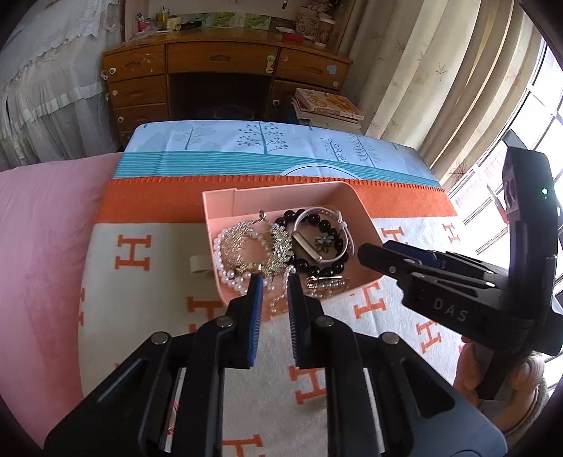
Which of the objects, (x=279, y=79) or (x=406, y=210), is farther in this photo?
(x=279, y=79)

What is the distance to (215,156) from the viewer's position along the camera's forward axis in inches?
12.23

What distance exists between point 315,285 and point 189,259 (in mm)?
137

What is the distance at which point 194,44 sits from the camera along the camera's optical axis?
636 millimetres

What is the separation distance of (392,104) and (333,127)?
0.839ft

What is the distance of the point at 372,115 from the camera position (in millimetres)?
768

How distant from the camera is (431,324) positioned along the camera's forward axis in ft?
0.713

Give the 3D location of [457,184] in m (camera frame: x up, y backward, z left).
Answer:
(0.097, -0.421, -0.484)

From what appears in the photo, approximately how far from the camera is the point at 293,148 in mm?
356

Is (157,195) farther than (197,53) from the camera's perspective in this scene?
No

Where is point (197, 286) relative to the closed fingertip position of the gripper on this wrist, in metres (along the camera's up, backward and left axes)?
(-0.032, -0.072, 0.079)

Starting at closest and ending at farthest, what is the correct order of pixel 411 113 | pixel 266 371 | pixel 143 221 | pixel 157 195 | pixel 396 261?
pixel 396 261 < pixel 266 371 < pixel 143 221 < pixel 157 195 < pixel 411 113

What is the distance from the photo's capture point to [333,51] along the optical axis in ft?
2.716

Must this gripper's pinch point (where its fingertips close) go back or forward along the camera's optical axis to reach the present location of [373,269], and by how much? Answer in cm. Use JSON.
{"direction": "forward", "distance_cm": 2.3}

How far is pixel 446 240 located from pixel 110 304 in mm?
519

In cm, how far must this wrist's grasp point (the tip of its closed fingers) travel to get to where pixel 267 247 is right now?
9.8

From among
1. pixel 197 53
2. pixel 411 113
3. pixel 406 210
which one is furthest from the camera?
pixel 197 53

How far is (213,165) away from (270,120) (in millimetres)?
853

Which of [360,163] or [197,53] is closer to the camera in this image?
[360,163]

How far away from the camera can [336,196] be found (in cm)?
27.5

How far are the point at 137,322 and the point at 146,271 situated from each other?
5.8cm

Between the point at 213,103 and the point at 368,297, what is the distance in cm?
130.5

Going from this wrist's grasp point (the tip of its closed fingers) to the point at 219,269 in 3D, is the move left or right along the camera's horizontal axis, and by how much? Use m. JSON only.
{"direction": "left", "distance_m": 0.057}

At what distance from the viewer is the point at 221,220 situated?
24.8 cm

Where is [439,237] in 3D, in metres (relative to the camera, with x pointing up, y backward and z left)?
(-0.031, -0.313, -0.300)

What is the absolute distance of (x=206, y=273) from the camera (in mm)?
212

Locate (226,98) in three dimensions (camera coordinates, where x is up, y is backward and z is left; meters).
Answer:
(0.724, -1.120, 0.297)
